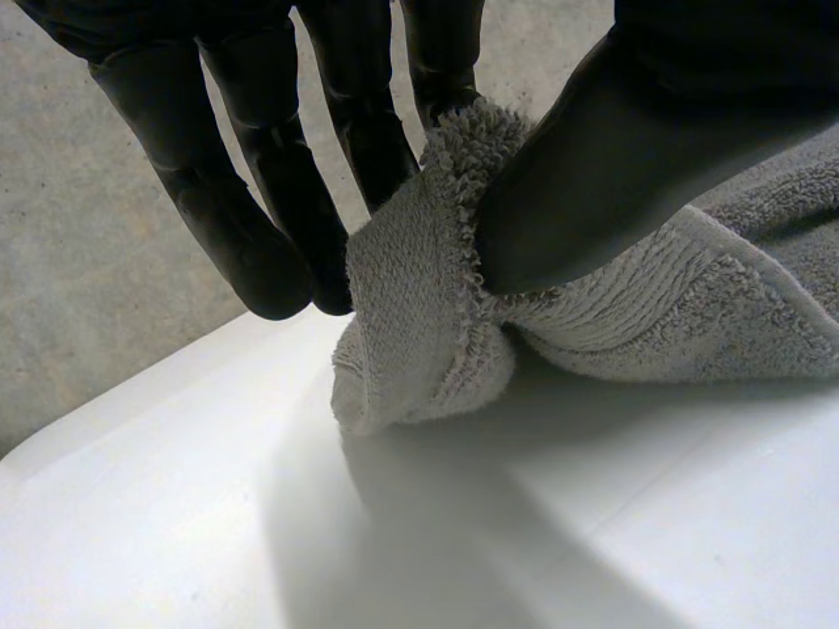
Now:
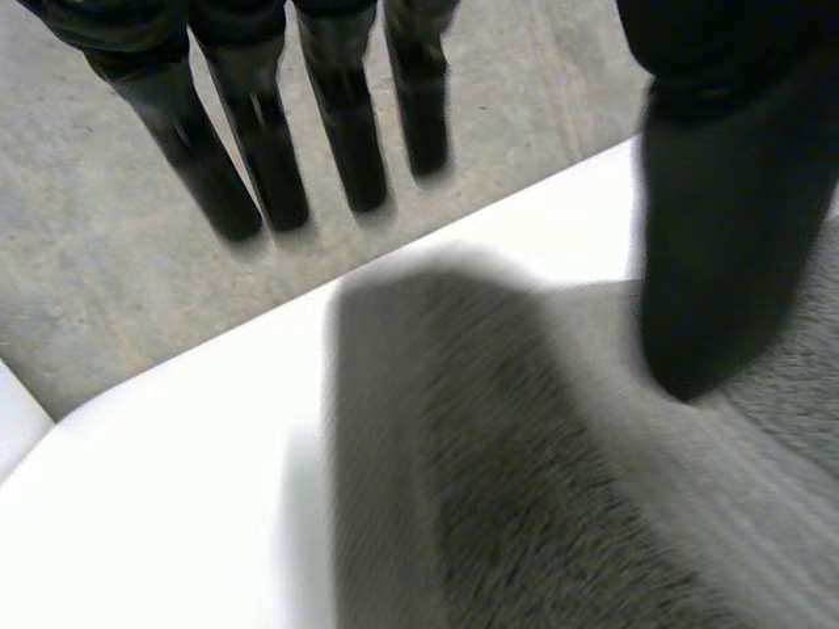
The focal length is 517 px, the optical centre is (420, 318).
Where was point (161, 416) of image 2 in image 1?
[106, 430]
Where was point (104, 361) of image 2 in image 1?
[41, 402]
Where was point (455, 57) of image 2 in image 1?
[317, 142]
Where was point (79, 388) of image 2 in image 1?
[18, 428]
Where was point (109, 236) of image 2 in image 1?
[42, 297]
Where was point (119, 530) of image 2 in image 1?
[94, 495]
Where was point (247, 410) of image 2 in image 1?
[177, 412]
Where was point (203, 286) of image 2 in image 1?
[127, 331]
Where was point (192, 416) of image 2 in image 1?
[133, 424]
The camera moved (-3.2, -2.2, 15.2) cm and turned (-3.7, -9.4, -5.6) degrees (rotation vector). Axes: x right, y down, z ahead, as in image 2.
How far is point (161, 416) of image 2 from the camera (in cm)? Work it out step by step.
Same point in image 1: (106, 430)
Lens distortion: small
Corrected for the turn = (106, 430) rotated by (3.7, 9.4, 5.6) degrees = (208, 364)
Shift in y = 364 − 416 = -52 px
Pixels from centre = 364 − 318 = 46 px
Depth = (focal length × move down − pixels from centre × move ahead) / shift = (517 × (-2.2) − 46 × 15.2) / (-52) = (-1137.4 − 699.2) / (-52) = -1836.6 / (-52) = 35.3 cm
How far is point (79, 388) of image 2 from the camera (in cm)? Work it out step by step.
Same point in image 1: (18, 428)
Lens distortion: small
Corrected for the turn = (18, 428) rotated by (3.7, 9.4, 5.6) degrees = (136, 353)
Shift in x = 136 − 79 = 57 px
Pixels from centre = 136 − 420 = -284 px
Depth = (focal length × move right − pixels from centre × move ahead) / shift = (517 × (-3.2) − (-284) × 15.2) / 57 = (-1654.4 − (-4316.8)) / 57 = 2662.4 / 57 = 46.7 cm
